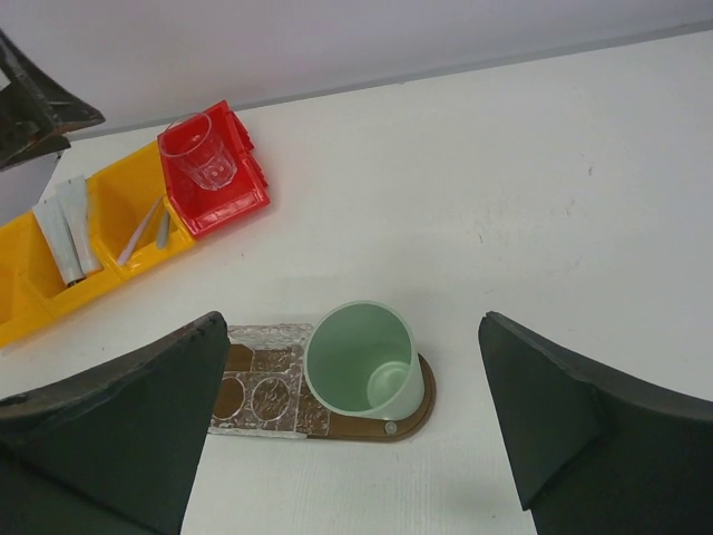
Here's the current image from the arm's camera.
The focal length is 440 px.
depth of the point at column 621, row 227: 46.2 cm
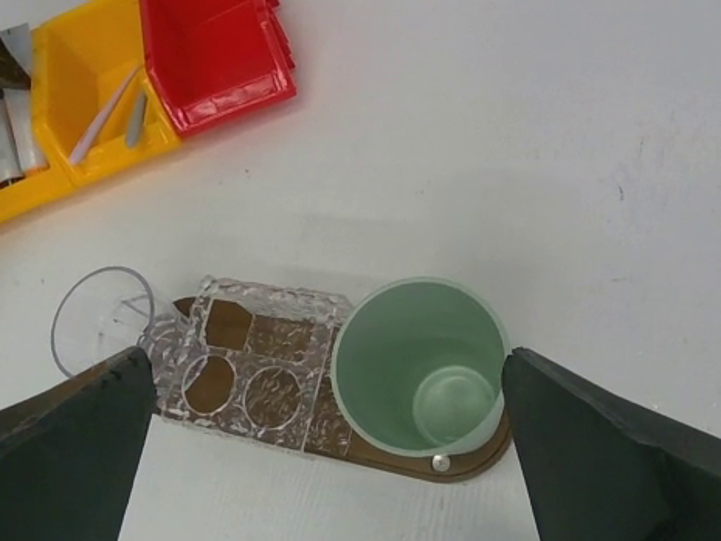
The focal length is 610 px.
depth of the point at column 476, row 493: 39.8 cm
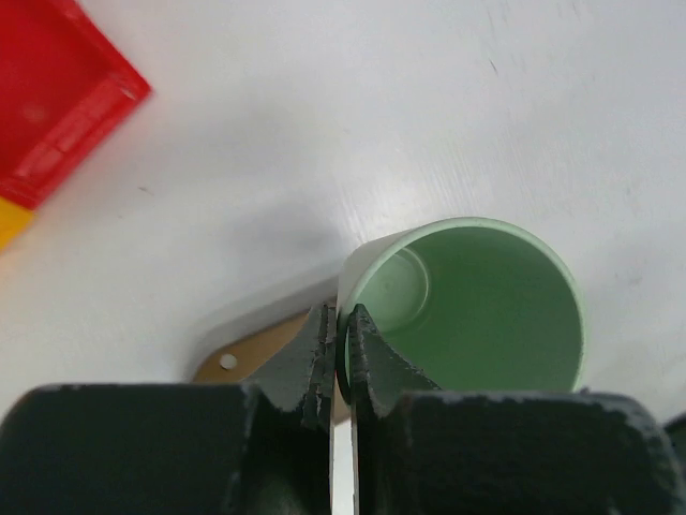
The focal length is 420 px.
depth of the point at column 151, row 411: 3.3 cm
